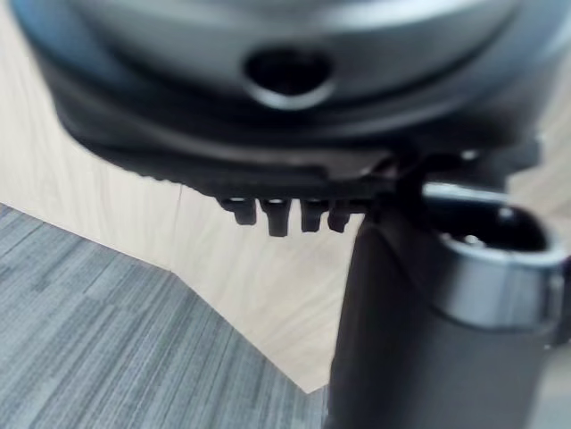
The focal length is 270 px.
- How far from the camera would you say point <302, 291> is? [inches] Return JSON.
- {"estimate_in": 21.0}
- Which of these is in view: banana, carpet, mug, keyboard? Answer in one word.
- Carpet
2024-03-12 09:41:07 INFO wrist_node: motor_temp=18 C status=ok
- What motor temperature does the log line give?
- The log line gives a motor temperature of 18 C.
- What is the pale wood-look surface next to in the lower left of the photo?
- It is next to a grey striped floor covering.
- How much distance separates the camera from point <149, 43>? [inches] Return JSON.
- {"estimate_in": 1.5}
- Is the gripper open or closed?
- It isn't clear from this photo whether the gripper is open or closed.
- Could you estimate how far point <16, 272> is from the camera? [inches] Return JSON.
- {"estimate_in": 21.1}
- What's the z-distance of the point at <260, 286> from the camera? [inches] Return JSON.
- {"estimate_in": 22.6}
